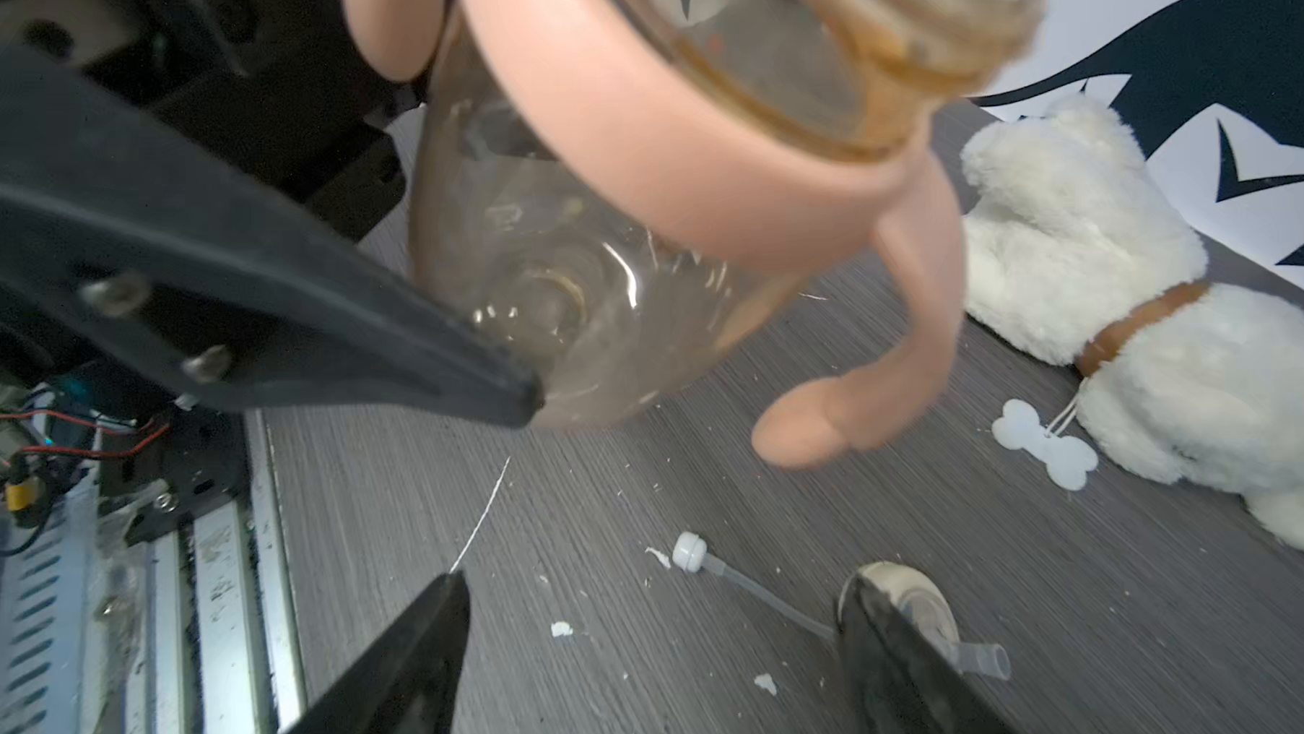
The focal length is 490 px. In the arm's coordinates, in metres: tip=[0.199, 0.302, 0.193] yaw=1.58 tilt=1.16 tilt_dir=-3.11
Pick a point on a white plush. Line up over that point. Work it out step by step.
White plush: pixel (1235, 399)
Where the gripper would land: (681, 691)
Offset right in the picture ~ 0.254 m
Offset up in the picture ~ 0.097 m
Picture right, in the arm's axes = (cos(yaw), sin(yaw)) = (cos(1.58), sin(1.58)) = (-0.009, 1.000)
Picture up, in the arm's axes = (-sin(yaw), cos(yaw)) = (-1.000, -0.009)
Move = offset right * picture right + offset up * picture up = 0.254 * (-0.009, 1.000) + 0.097 * (-1.000, -0.009) = (-0.099, 0.253) m
New position = tip + move = (0.199, 0.302) + (-0.099, 0.253) = (0.100, 0.555) m
Distance to move = sqrt((-0.099)**2 + 0.253**2) = 0.272 m
Lined up before moving (within 0.02 m)? 0.272 >= 0.02, so no
